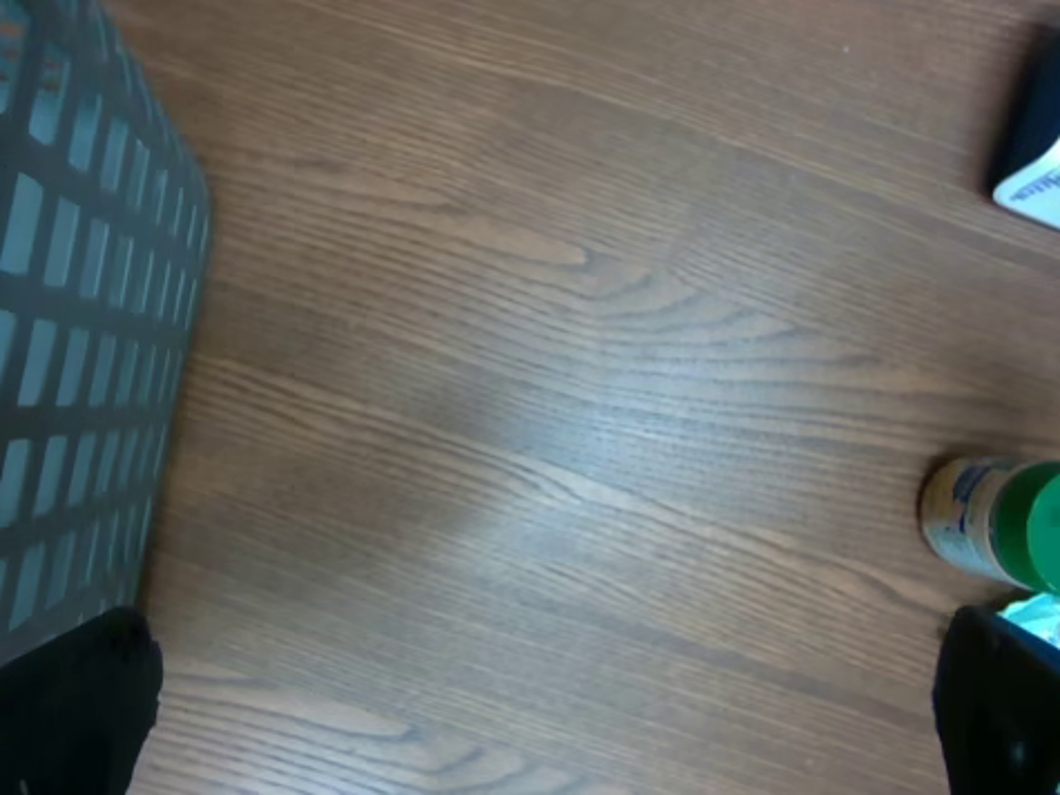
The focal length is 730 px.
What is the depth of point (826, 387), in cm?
42.4
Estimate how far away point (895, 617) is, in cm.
42.2
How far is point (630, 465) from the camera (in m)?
0.413
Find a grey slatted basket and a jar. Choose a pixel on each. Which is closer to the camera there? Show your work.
Grey slatted basket: at (5, 199), depth ~ 17.2 cm
Jar: at (1041, 523), depth ~ 34.3 cm
Compare the depths: 17.2 < 34.3
Closer to the camera: grey slatted basket
